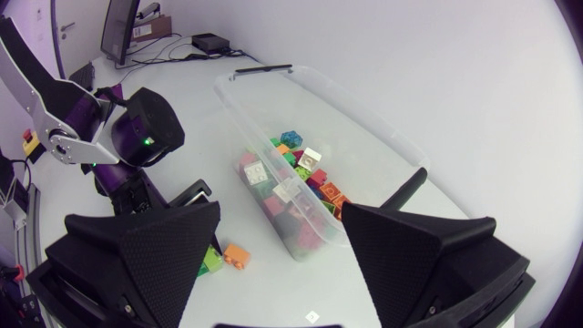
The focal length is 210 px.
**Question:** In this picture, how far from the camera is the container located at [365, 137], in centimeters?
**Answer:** 29.2 cm

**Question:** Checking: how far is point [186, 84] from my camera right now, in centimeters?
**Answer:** 61.1 cm

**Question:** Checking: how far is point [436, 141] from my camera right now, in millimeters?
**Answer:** 429 mm

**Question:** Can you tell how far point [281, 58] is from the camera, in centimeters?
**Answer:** 73.5 cm

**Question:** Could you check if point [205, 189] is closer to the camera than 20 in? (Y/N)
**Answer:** Y

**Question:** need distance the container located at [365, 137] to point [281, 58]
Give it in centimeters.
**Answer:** 57.2 cm

